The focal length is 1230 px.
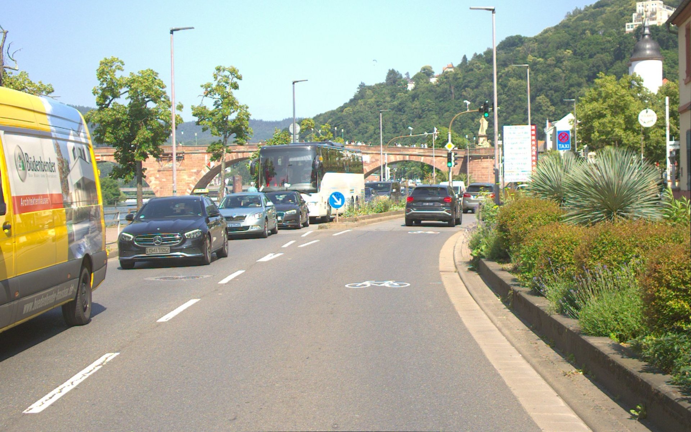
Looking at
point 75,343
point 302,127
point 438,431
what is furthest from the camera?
point 302,127

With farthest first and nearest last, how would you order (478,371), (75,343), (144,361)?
(75,343) → (144,361) → (478,371)

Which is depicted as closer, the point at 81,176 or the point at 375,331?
the point at 375,331

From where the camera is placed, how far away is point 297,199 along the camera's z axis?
154 feet

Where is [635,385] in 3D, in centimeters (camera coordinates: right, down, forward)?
(189, 112, 796)

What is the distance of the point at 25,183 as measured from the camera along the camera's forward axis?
38.1ft

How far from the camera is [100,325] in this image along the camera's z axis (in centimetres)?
1443

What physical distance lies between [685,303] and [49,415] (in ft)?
14.3

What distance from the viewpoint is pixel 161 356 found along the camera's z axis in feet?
37.8

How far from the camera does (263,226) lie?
1490 inches

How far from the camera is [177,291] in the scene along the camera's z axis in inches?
763

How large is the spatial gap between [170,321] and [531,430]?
25.2 ft

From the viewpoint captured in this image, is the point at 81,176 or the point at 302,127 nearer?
the point at 81,176

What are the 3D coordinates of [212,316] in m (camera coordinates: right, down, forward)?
(-1.61, 1.29, 15.23)

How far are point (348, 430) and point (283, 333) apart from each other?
17.3 feet

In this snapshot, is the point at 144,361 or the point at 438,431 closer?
the point at 438,431

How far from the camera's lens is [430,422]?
317 inches

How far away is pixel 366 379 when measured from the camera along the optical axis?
9789 millimetres

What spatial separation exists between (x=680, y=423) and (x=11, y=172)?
266 inches

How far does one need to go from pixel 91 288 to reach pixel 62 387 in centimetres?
441

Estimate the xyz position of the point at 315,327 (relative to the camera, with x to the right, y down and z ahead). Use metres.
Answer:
(-0.31, 1.27, 13.60)

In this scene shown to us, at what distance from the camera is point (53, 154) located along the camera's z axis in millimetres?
12996

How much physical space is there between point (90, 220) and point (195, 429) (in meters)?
6.68
